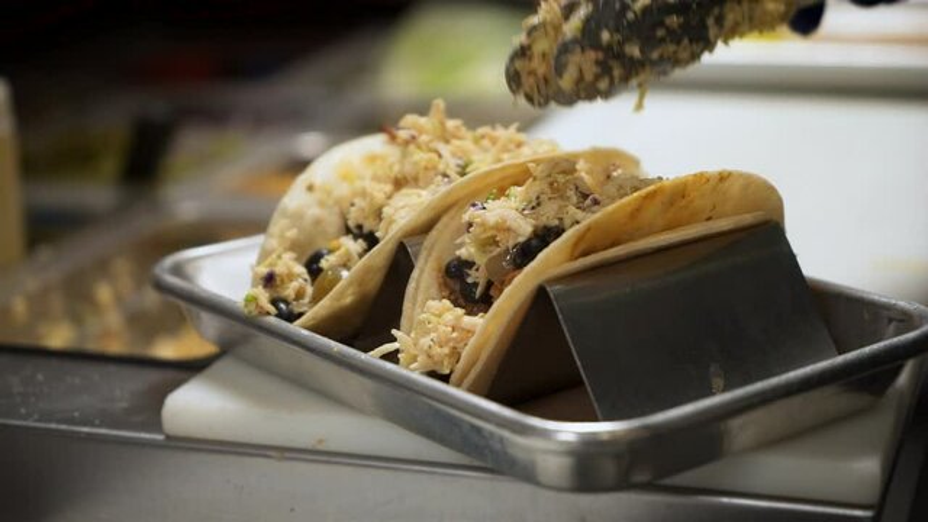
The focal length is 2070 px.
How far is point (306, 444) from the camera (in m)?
0.66
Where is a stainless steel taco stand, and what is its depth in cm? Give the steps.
Location: (669, 324)
Edge pixels: (503, 361), (808, 289)
Size in the image = √((808 - 503)² + (361 - 289)²) = 313 px
True size ≈ 9.5 cm
Distance from the camera = focal length × true size / size in the image = 2070 × 9.5 / 313 = 62.8 cm
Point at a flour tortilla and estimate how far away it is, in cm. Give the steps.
Location: (577, 245)
Edge pixels: (403, 329), (757, 176)
Size in the image = √((757 - 403)² + (329 - 176)²) = 386 px
True size ≈ 11.9 cm
Distance from the camera = focal length × true size / size in the image = 2070 × 11.9 / 386 = 63.8 cm
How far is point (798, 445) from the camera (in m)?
0.62
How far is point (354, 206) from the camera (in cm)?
72.8
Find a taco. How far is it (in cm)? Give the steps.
Location: (540, 242)
Edge pixels: (371, 353), (757, 176)
Size in the image = √((757 - 371)² + (353 - 176)²) = 425 px
True size ≈ 13.3 cm
Distance from the camera = focal length × true size / size in the image = 2070 × 13.3 / 425 = 64.8 cm
